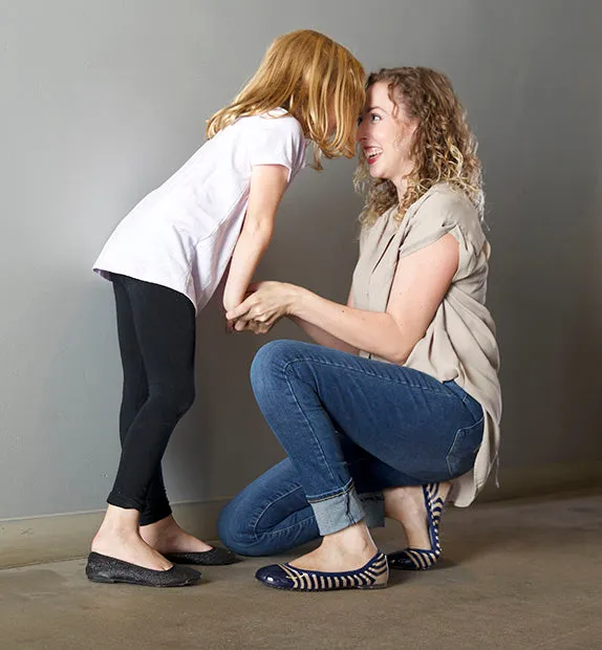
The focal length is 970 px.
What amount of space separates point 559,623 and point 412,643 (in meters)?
0.32

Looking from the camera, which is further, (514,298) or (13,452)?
(514,298)

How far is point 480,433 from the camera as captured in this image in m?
2.08

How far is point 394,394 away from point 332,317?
0.23 metres

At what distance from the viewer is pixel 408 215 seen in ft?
7.13

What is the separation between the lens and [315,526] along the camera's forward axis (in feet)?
7.36

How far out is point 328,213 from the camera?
2.71m

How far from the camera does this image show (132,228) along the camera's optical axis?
2.08 meters

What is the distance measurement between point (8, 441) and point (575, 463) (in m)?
1.99

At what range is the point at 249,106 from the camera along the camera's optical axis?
2.09m

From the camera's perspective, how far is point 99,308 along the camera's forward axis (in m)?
2.32

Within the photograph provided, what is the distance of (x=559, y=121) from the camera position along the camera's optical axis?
3.25m

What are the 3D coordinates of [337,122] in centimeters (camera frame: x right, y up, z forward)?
(8, 45, 214)

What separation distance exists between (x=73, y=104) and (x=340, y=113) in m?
0.63

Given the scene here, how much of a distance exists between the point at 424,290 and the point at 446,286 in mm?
57

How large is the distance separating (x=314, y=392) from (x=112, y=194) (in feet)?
2.47

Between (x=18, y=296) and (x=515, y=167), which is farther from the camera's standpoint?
(x=515, y=167)

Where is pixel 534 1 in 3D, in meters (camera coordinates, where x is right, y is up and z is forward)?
(0.75, 1.05, 3.14)

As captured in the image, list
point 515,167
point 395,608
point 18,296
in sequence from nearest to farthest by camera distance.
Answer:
point 395,608 < point 18,296 < point 515,167

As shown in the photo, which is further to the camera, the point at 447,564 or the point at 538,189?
the point at 538,189

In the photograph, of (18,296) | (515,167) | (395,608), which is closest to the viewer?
(395,608)

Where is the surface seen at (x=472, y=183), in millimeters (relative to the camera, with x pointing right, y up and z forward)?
(392, 322, 2223)

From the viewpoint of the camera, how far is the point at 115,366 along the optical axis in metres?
2.35
